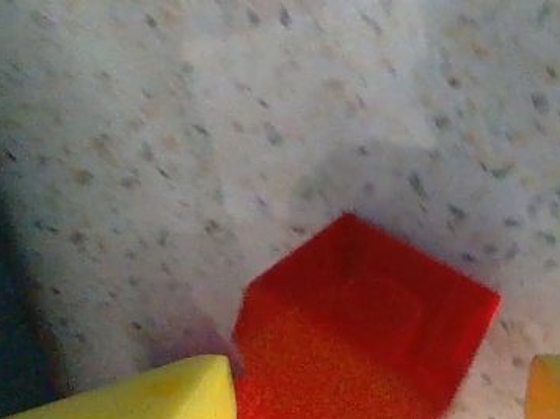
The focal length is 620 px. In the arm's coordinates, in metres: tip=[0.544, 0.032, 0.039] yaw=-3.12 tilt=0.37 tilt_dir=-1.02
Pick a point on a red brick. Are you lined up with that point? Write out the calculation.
Red brick: at (358, 378)
Spot straight below the gripper: (378, 385)
Error right in the picture ≈ -0.002 m
Error up in the picture ≈ 0.005 m
Picture right, in the arm's axes = (cos(yaw), sin(yaw)) = (cos(-3.12), sin(-3.12)) = (-1.000, -0.022)
Picture up, in the arm's axes = (-sin(yaw), cos(yaw)) = (0.022, -1.000)
Move = error right × picture right + error up × picture up = -0.002 × (-1.000, -0.022) + 0.005 × (0.022, -1.000) = (0.002, -0.005) m
Target = tip + move = (0.544, 0.032) + (0.002, -0.005) = (0.546, 0.027) m
Length of the move = √(0.002² + (-0.005)²) = 0.005 m
Lined up (within 0.02 m)? 0.005 < 0.02, so yes
